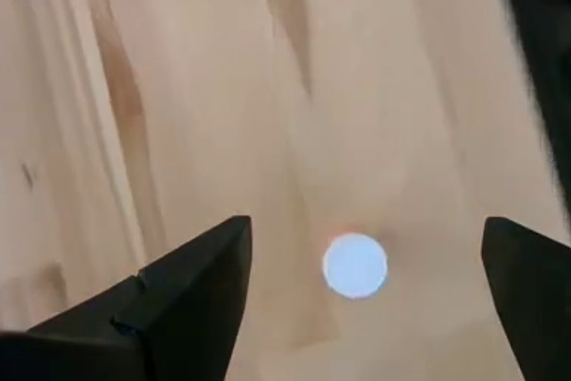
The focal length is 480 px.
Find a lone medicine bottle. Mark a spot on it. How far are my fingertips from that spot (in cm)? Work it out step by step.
Where the fingertips would meet: at (377, 240), depth ~ 11.0 cm
Lone medicine bottle: at (355, 265), depth ~ 20.7 cm
Forward = object depth - fingertip depth = 20.7 - 11.0 = 9.7 cm
Right of the fingertips ~ -0.1 cm
Down from the fingertips ~ 2.8 cm
Straight-line distance = sqrt(forward**2 + right**2 + down**2) = sqrt(9.7**2 + (-0.1)**2 + 2.8**2) = 10.1 cm
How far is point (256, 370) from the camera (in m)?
0.258
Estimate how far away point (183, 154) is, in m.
0.265
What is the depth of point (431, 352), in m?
0.268
